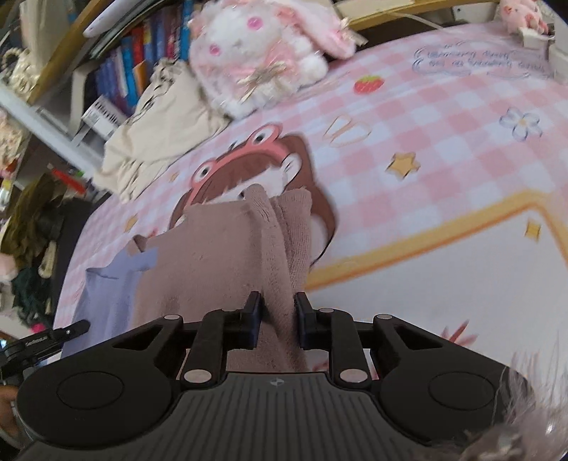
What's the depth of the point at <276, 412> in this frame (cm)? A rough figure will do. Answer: Approximately 5 cm.
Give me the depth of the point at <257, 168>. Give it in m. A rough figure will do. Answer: Approximately 0.27 m.
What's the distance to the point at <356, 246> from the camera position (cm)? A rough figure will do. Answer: Approximately 17 cm.
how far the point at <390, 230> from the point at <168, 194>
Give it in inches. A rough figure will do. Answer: Approximately 12 in.
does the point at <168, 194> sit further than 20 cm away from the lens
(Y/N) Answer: Y.
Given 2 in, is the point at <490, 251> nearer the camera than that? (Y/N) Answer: N.
